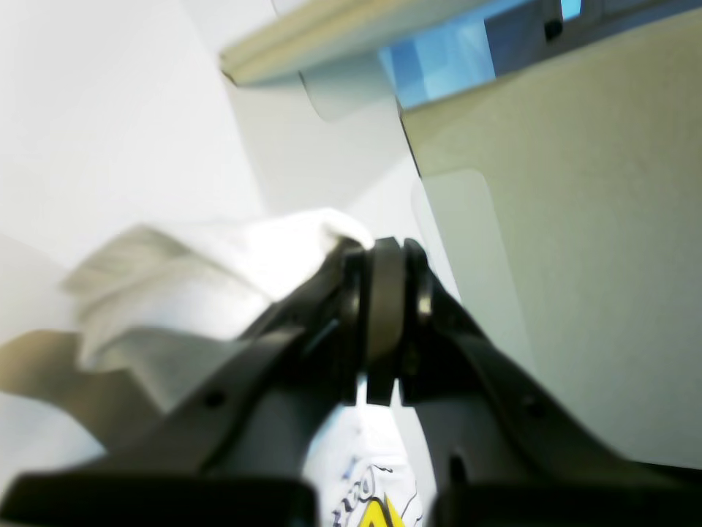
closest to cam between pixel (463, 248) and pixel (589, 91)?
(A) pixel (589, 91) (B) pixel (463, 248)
A
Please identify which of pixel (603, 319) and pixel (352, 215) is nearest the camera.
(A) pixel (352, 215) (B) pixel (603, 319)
A
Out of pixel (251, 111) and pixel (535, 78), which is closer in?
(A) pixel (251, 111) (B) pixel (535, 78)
A
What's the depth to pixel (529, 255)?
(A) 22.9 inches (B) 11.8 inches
A
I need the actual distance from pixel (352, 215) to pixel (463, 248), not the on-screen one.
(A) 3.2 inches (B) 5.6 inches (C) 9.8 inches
C
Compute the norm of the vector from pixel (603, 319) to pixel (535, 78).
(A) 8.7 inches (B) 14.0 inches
B
